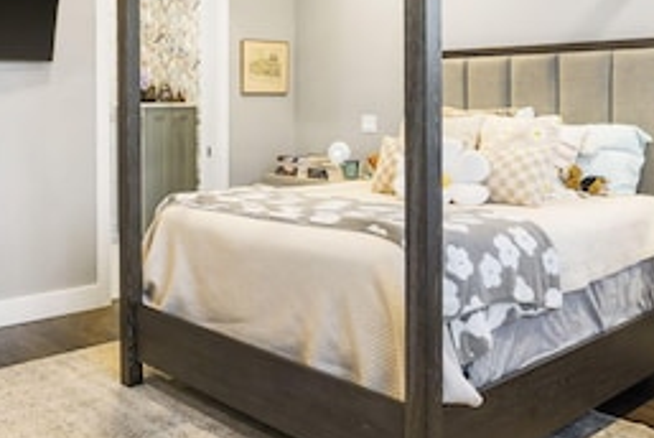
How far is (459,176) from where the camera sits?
10.7 feet

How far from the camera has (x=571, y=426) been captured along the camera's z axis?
3.14 meters

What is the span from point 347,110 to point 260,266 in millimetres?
2618

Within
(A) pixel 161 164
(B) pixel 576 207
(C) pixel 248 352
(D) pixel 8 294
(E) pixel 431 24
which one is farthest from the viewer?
(A) pixel 161 164

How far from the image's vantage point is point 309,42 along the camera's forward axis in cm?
521

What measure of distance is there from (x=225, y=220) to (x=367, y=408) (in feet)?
2.91

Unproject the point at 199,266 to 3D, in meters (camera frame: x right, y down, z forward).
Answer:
(-0.51, 0.18, 2.93)

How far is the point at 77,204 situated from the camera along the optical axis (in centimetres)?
411

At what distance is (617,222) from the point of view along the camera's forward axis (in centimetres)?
320

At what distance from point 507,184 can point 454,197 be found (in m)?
0.25

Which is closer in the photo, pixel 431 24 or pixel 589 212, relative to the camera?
pixel 431 24

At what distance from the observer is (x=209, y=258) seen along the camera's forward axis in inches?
113

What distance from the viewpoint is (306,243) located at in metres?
2.55

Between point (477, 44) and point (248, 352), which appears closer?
point (248, 352)

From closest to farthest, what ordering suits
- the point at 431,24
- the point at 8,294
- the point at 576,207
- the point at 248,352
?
the point at 431,24 → the point at 248,352 → the point at 576,207 → the point at 8,294

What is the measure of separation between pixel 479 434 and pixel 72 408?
1529 mm

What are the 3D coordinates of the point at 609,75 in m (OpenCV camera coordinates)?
(1.35, -0.73, 3.87)

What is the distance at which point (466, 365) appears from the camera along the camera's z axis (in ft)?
7.91

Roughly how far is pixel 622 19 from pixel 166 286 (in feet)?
8.50

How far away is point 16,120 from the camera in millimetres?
3760

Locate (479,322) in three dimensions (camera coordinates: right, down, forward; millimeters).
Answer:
(431, 288, 2413)

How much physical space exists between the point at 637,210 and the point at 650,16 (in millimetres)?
1055

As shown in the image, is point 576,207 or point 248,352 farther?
point 576,207
